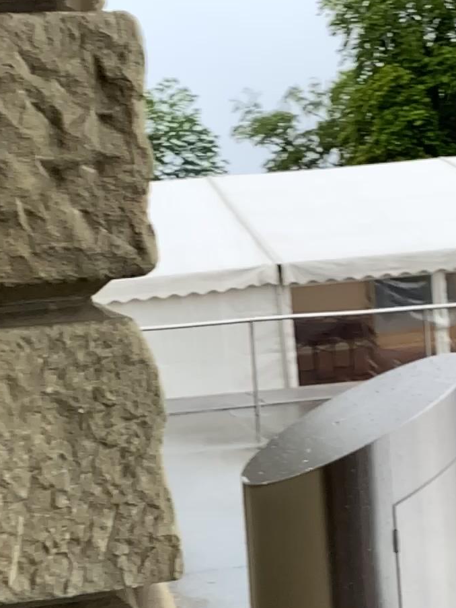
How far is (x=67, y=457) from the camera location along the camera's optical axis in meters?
1.77

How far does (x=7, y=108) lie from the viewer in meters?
1.72

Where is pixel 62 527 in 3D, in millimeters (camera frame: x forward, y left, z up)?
(1761, 270, -365)

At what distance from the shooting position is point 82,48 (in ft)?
5.68

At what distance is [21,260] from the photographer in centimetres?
173

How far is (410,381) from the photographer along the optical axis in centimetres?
224

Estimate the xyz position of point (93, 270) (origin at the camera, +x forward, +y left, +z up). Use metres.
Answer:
(1.77, 0.22, 0.05)

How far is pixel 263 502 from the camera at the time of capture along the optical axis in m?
2.20

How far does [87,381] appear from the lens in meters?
1.77

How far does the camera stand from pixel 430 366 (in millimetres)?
2230

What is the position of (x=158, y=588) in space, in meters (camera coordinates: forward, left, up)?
(1.82, 0.12, -0.48)

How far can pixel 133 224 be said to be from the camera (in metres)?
1.77
